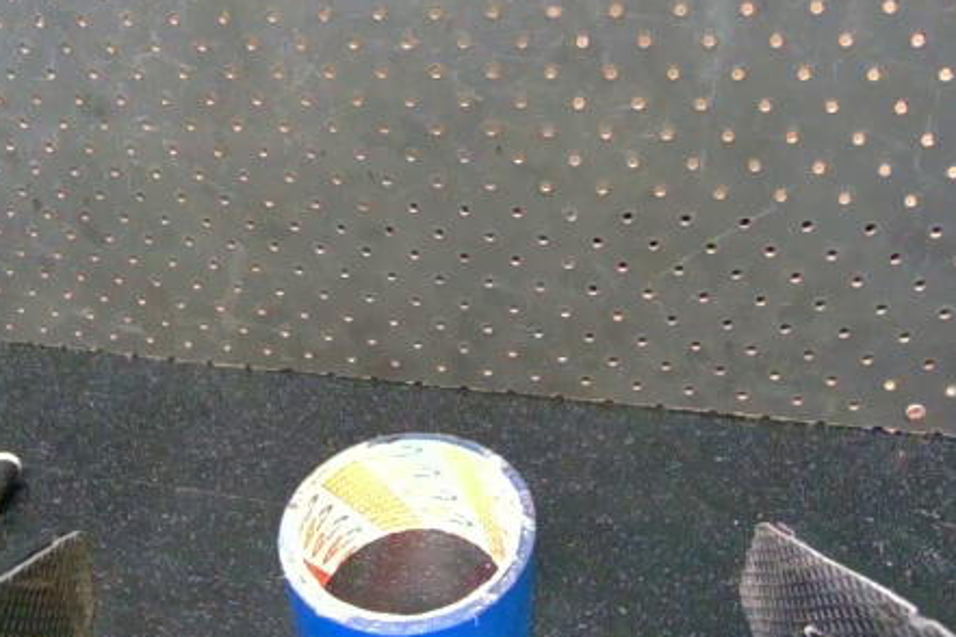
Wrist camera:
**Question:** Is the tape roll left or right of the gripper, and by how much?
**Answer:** 0.009 m left

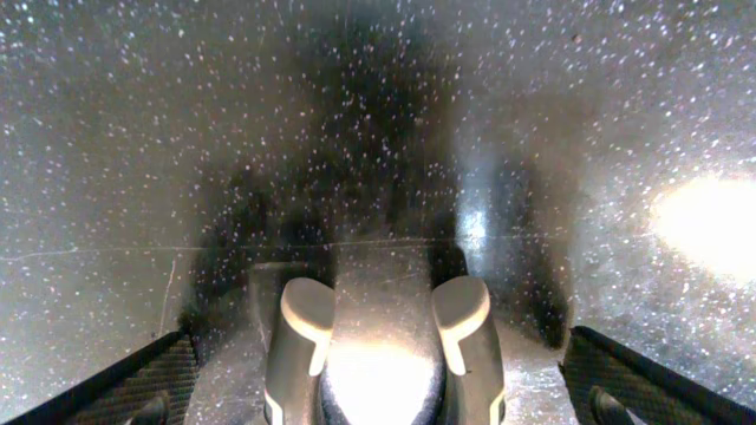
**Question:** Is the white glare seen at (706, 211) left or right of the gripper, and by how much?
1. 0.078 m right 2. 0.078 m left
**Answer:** 1.

